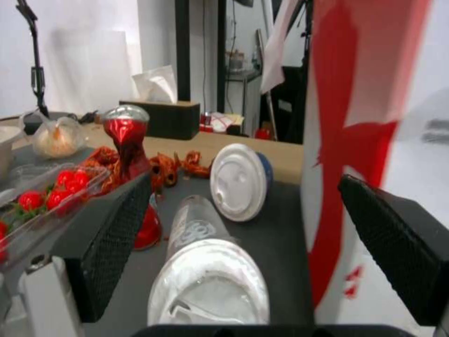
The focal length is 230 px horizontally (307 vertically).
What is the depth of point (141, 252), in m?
0.297
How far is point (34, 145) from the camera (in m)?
0.512
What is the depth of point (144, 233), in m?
0.295
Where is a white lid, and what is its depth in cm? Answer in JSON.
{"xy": [237, 172], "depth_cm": 33.5}
